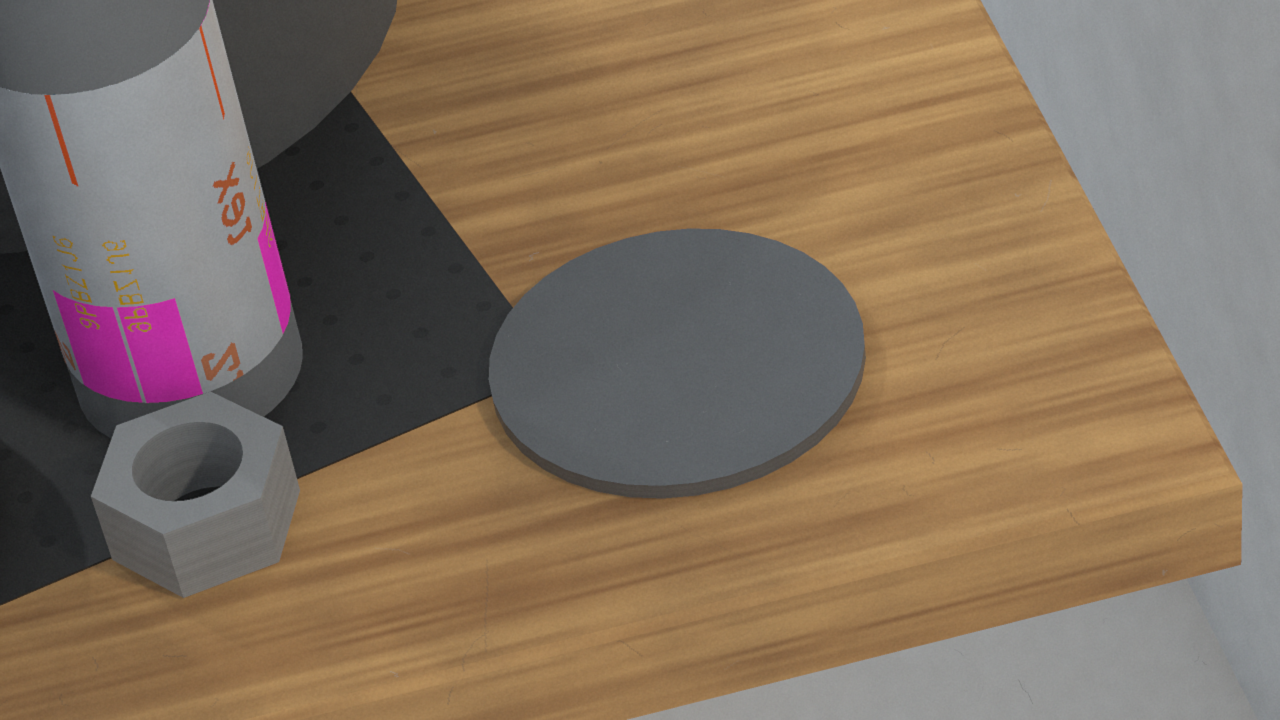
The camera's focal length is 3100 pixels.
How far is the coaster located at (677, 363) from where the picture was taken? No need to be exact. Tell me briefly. It's about 0.71 m away.
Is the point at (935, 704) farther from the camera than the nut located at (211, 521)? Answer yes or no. yes
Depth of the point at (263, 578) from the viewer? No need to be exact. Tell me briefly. It's roughly 0.68 m from the lens.
